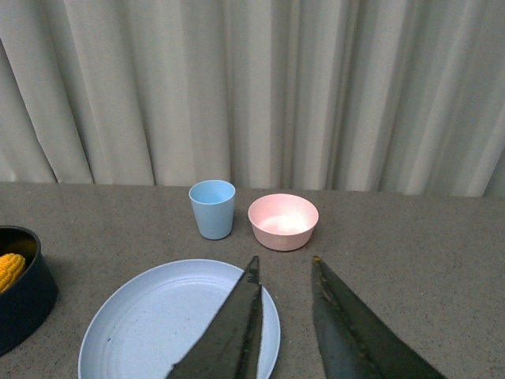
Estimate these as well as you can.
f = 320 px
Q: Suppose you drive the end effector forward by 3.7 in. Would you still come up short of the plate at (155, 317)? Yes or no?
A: Yes.
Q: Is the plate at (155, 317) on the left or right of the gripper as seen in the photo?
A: Left, judging by the image.
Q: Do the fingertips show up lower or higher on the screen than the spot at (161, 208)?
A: In the photo, the fingertips appear lower than the spot at (161, 208).
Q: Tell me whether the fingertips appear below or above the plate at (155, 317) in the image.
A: The fingertips appear above the plate at (155, 317) in the image.
